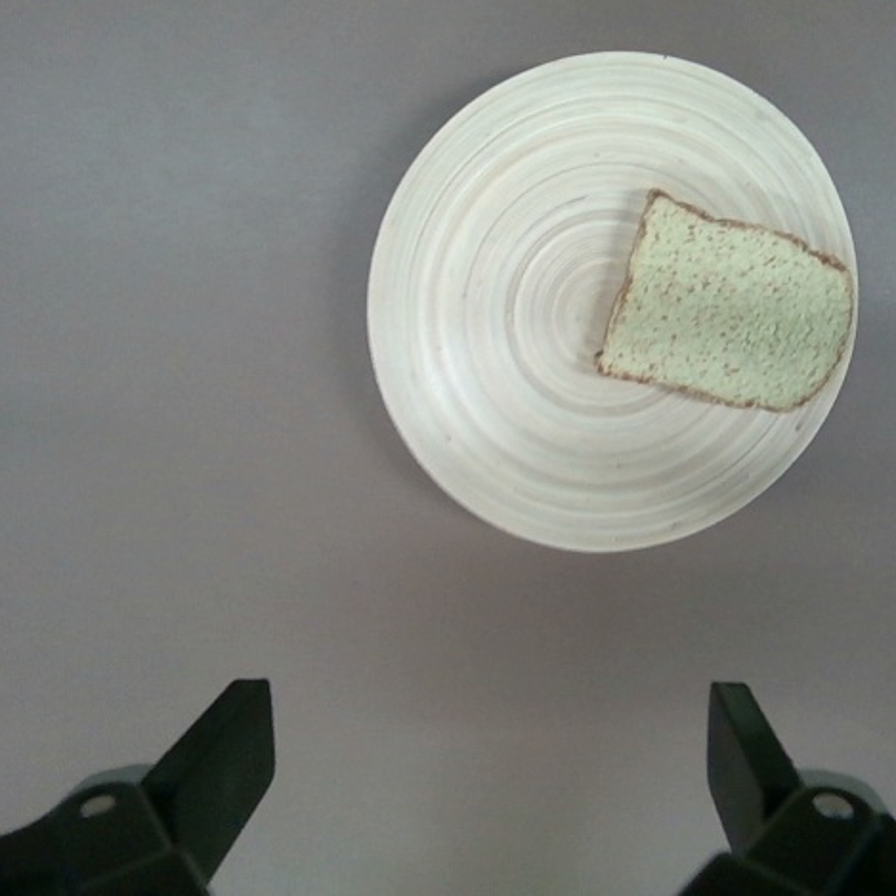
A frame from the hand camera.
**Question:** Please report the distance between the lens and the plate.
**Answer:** 454 mm

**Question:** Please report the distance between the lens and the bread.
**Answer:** 456 mm

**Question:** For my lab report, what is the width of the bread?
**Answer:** 140 mm

